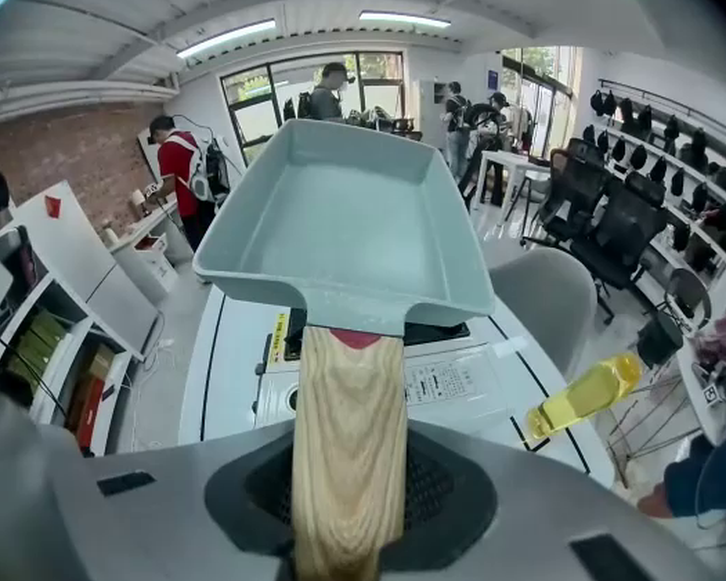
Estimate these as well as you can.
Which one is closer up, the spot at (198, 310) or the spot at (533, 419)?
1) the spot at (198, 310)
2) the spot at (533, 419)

2)

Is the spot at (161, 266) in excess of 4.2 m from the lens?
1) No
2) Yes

1)

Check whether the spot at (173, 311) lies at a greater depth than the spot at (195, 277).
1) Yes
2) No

2)

